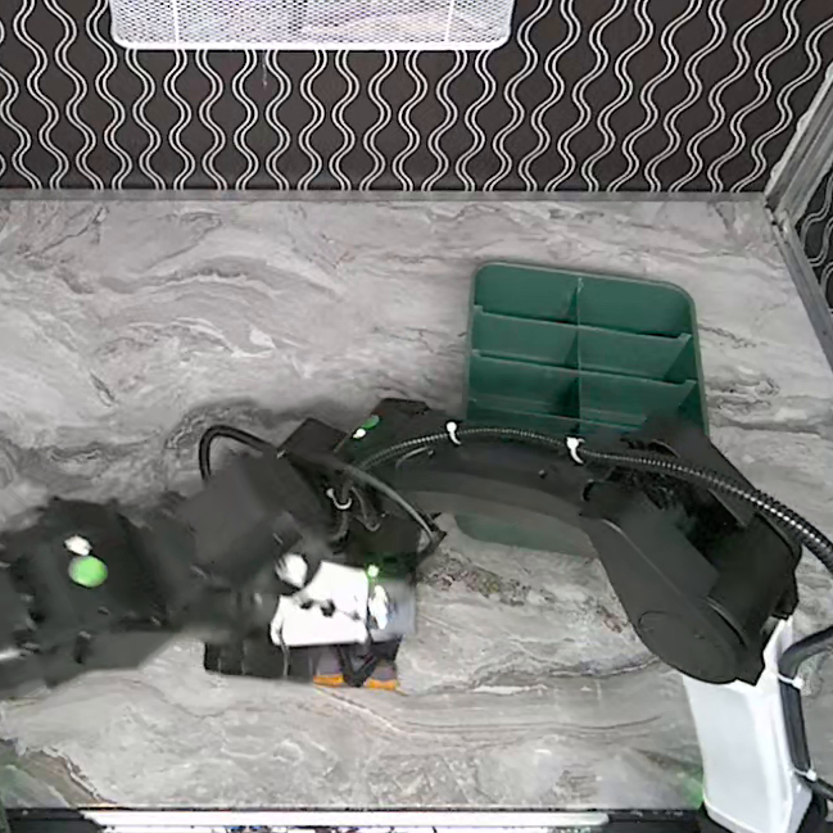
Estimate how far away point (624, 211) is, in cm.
122.0
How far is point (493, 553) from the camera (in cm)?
93.0
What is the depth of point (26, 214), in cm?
121.6
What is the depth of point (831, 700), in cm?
84.3
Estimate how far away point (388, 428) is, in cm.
71.6
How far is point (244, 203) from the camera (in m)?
1.235
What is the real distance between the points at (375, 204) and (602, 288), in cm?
31.3
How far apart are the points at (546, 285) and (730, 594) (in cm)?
55.1
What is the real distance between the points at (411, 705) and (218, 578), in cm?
41.3
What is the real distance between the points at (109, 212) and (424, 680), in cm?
67.2
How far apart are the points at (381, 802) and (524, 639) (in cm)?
19.3
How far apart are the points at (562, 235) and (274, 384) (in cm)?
42.1
